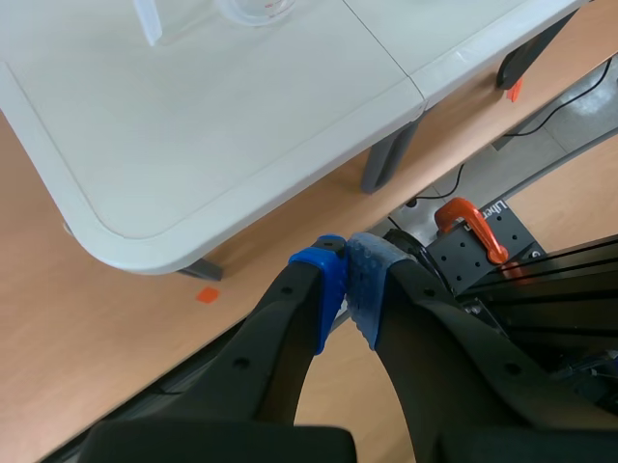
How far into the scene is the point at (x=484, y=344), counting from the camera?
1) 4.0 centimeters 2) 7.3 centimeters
2)
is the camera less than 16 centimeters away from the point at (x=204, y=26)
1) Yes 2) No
2)
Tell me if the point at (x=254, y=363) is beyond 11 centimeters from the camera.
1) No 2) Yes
1)
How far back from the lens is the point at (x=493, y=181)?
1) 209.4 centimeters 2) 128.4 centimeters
2)
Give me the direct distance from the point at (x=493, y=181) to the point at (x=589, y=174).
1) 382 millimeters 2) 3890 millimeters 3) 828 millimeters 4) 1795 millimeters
3)
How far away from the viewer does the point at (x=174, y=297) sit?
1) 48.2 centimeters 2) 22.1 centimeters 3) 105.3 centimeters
1)
